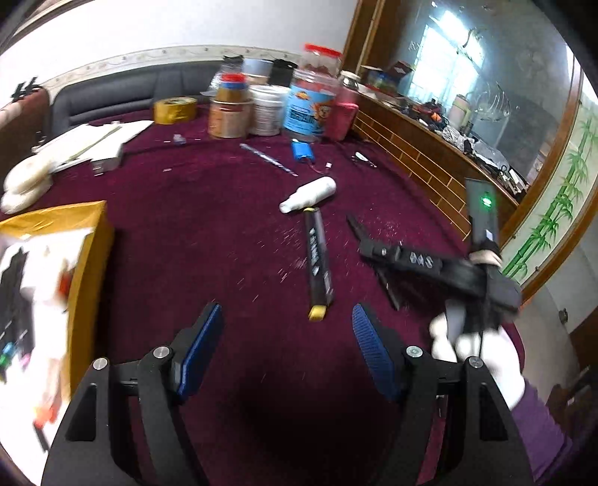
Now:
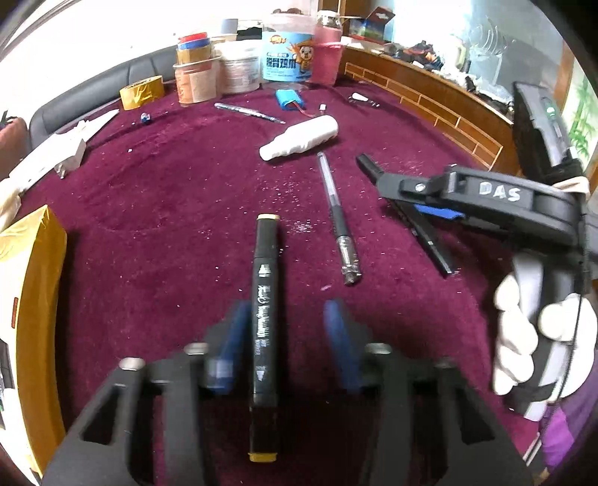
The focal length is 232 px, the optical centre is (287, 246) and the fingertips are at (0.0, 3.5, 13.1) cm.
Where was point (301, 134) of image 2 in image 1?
[308, 192]
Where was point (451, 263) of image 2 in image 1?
[401, 302]
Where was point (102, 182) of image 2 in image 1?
[143, 192]
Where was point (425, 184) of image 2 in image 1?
[387, 250]
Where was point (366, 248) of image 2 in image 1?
[341, 285]
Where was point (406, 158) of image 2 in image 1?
[387, 219]
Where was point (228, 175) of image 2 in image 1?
[250, 214]
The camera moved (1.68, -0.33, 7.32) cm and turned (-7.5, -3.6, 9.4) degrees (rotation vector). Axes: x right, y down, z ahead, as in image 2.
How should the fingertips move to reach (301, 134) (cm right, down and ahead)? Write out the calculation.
In image 1: (308, 192)
Lens distortion: too large to triangulate
Depth ≈ 20.9 cm
Right of the camera ≈ 1.3 cm
Down from the camera ≈ -11.0 cm
From the fingertips = (right, down, depth) − fingertips = (1.3, -11.0, 20.9) − (0.0, 3.5, 13.1) = (1.3, -14.5, 7.8) cm
Would the fingertips close on that exact spot? no
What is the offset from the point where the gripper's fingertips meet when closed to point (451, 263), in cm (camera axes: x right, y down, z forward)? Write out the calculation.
In image 1: (401, 302)
Lens distortion: too large to triangulate
Depth ≈ 14.2 cm
Right of the camera ≈ 12.3 cm
Down from the camera ≈ 1.3 cm
From the fingertips = (right, down, depth) − fingertips = (12.3, 1.3, 14.2) − (0.0, 3.5, 13.1) = (12.3, -2.2, 1.1) cm
Would the fingertips close on that exact spot? no
